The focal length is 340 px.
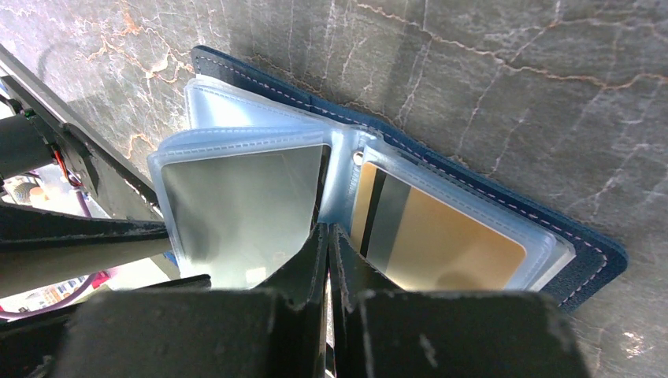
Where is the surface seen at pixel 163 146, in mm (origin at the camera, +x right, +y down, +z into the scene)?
(-49, -13, 97)

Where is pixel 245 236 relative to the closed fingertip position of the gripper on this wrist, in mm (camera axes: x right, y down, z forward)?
(-33, 1, -15)

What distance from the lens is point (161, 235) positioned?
11.9 cm

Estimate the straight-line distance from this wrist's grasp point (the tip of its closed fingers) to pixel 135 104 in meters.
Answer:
0.176

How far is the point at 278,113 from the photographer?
0.118 m

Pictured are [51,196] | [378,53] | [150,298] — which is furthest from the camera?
[51,196]

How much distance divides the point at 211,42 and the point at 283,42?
0.045m

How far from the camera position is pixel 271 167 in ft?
0.379

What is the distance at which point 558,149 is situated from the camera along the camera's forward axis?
0.277 feet

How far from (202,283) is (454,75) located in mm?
112

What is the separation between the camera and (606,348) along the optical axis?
3.98 inches

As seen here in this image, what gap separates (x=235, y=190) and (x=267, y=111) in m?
0.030

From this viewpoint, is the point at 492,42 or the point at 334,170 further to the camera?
the point at 334,170

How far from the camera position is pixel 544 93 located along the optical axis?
0.265ft

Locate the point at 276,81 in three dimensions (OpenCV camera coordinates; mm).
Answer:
(-21, -41, 127)

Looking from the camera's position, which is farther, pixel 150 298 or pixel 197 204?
pixel 197 204

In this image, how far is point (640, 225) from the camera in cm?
8.1

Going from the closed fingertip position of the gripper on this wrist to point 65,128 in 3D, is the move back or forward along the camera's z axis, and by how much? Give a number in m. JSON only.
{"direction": "forward", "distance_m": 0.214}

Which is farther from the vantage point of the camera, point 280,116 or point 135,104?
point 135,104

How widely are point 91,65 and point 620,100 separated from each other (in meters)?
0.307

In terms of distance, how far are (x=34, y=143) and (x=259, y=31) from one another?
1.303ft

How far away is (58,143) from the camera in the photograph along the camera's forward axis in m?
0.387

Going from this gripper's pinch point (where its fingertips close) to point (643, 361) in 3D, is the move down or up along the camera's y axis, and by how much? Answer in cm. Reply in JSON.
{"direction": "down", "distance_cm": 3.2}

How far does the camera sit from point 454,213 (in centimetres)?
9.9

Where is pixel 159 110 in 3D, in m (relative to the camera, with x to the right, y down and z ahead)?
(-0.109, -0.051, 0.214)

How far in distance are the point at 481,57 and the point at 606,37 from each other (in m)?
0.025

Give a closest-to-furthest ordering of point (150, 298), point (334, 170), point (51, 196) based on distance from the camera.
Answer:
point (150, 298), point (334, 170), point (51, 196)
